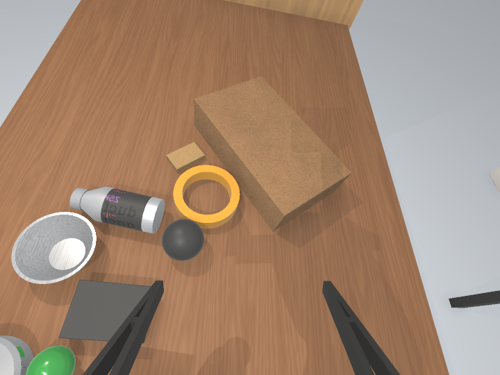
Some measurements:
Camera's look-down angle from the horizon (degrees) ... 59°
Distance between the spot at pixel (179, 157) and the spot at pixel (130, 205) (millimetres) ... 126 millimeters
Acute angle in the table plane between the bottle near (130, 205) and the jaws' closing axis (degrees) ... 10°
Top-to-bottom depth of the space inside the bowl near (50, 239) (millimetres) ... 36 millimeters
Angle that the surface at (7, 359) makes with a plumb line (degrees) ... 90°
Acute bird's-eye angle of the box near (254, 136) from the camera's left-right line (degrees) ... 54°
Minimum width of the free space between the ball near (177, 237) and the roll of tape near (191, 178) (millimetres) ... 5 millimeters
